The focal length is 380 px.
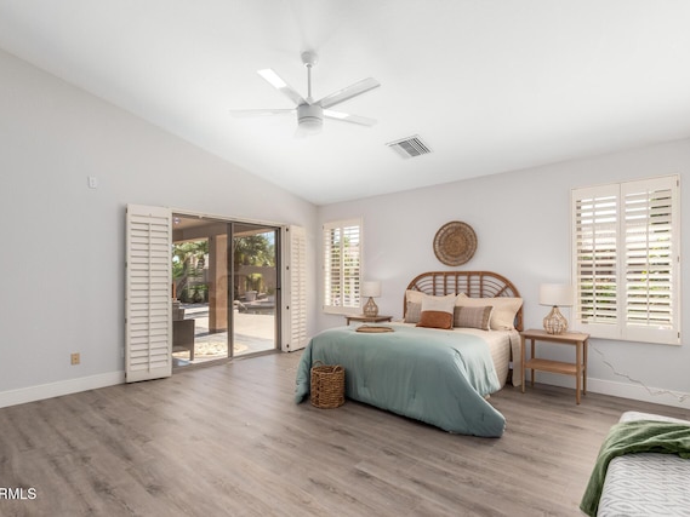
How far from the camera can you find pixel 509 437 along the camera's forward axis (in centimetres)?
297

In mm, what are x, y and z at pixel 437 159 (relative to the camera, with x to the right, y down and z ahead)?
(1146, -1238, 4713)

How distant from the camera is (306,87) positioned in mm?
3601

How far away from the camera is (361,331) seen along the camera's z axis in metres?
4.10

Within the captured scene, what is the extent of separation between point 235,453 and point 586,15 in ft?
12.3

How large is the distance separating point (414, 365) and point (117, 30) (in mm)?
3907

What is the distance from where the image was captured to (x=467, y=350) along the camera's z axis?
342 centimetres

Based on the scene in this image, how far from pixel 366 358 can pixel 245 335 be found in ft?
9.18

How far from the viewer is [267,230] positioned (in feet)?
20.4

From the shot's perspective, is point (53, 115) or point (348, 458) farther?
point (53, 115)

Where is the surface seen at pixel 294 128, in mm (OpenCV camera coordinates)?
(-602, -1531, 4439)

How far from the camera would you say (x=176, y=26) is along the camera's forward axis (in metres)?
3.08

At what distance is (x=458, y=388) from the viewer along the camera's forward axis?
303 centimetres

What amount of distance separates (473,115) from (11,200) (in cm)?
468

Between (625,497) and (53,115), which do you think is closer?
(625,497)

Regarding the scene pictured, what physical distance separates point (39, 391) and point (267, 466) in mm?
2986

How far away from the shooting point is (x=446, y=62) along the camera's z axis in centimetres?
299

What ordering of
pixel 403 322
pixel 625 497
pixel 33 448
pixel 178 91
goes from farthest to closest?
pixel 403 322
pixel 178 91
pixel 33 448
pixel 625 497

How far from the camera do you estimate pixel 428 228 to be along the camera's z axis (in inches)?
219

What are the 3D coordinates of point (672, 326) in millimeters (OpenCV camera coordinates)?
(3151, 654, 3688)

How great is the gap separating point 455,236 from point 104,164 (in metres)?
4.50

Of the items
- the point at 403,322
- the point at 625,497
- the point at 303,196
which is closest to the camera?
the point at 625,497
